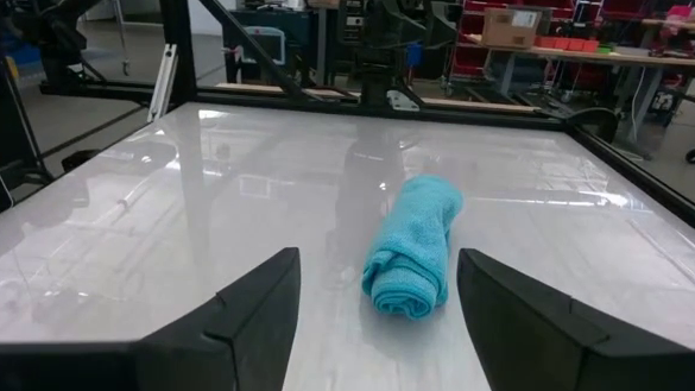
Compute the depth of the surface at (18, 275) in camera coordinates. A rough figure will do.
Somewhere near 30 centimeters.
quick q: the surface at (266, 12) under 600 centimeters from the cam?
yes
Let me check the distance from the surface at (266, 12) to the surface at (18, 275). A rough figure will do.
About 302 centimeters, straight-line.
